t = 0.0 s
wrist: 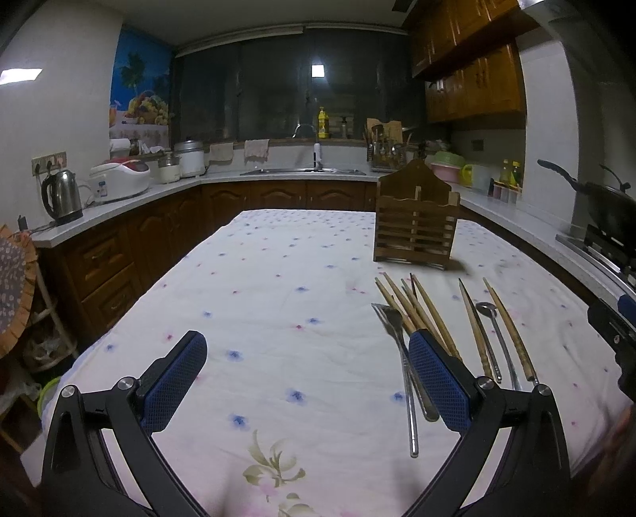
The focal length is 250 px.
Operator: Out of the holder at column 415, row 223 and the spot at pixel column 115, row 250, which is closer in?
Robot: The holder at column 415, row 223 sits closer.
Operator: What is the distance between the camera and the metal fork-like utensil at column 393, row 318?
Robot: The camera is 27.4 cm from the metal fork-like utensil at column 393, row 318.
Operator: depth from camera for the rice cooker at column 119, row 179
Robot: I'd estimate 84.0 cm.
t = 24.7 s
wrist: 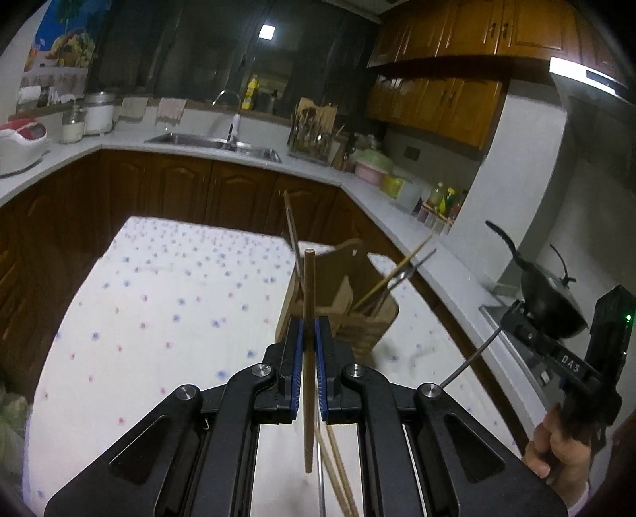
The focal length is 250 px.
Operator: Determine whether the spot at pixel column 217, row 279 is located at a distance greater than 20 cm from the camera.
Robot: yes
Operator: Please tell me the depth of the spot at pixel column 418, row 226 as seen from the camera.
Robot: Estimated at 105.9 cm.
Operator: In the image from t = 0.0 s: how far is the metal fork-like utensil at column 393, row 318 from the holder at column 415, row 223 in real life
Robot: It's about 18.1 cm.
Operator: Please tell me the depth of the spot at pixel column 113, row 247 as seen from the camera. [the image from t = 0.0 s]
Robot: Roughly 76.0 cm from the viewpoint.
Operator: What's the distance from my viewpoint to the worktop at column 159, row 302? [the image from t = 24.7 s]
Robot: Looks like 34.3 cm.
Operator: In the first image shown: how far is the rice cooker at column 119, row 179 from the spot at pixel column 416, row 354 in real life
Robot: Just about 126.6 cm.
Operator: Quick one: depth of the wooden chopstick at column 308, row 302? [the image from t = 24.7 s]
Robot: It's roughly 10.8 cm from the lens.
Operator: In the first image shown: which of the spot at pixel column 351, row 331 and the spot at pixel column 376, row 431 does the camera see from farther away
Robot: I think the spot at pixel column 351, row 331.
